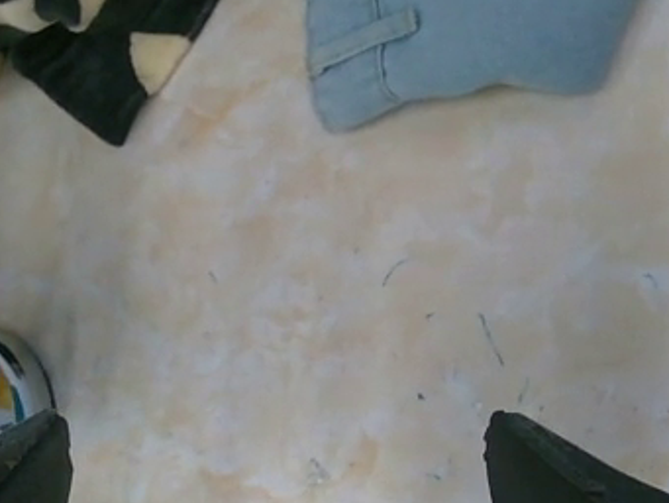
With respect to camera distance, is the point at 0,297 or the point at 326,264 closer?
the point at 326,264

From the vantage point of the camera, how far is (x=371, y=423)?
1.109ft

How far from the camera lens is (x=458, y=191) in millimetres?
345

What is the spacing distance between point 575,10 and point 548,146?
0.174 feet

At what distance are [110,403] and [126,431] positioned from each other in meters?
0.02

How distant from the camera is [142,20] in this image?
452 millimetres

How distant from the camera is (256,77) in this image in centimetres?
41.7

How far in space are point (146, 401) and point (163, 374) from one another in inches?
0.73

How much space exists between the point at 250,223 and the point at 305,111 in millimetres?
63

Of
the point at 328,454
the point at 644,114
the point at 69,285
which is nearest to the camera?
the point at 644,114

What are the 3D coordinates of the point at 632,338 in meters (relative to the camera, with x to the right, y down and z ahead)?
(0.113, 0.034, 0.295)

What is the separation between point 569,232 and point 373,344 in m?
0.10

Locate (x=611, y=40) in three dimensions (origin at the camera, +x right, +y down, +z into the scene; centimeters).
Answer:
(10.8, -8.2, 31.4)

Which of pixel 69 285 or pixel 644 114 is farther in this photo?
pixel 69 285

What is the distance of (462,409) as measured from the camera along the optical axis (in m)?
0.32

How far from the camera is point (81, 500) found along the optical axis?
410 mm

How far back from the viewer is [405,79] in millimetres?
342

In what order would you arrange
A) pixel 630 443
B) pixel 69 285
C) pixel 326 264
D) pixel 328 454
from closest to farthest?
pixel 630 443
pixel 328 454
pixel 326 264
pixel 69 285

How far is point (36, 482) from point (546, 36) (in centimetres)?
26.7

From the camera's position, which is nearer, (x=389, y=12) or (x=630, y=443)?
(x=630, y=443)

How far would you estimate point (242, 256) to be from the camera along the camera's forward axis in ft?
1.29

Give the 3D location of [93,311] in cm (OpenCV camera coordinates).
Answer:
(-14.0, 3.5, 43.7)

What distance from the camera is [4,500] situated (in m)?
0.11
